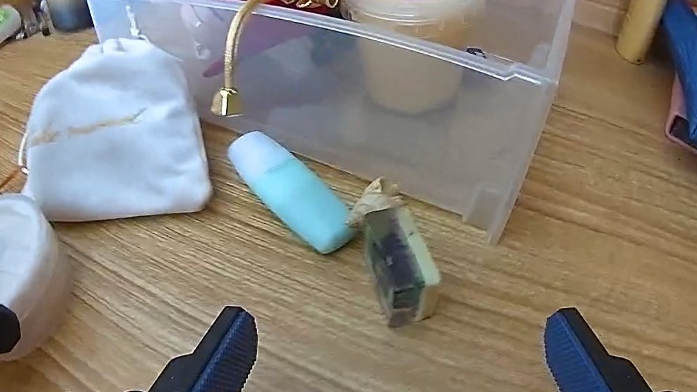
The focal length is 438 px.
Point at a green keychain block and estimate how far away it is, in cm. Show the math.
Location: (401, 260)
Edge pixels: (384, 209), (420, 319)
Span in the image = √((420 - 384)² + (319 - 209)²) = 116 px
True span ≈ 4.1 cm
Distance = focal length × true span / span in the image = 438 × 4.1 / 116 = 15.5 cm
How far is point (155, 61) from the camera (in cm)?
16.5
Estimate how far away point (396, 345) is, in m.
0.14
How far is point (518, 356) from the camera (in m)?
0.14
